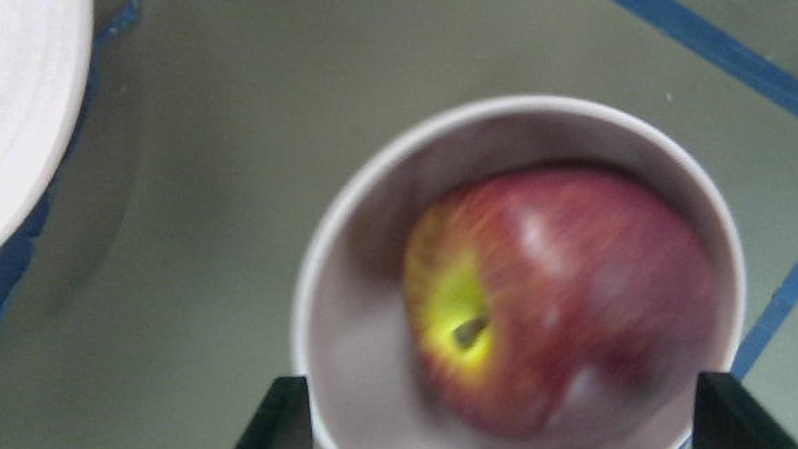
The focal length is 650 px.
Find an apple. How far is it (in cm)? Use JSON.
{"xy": [559, 292], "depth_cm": 15.3}
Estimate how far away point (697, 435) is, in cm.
14.4
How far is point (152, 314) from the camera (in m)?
0.208
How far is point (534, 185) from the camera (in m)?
0.165
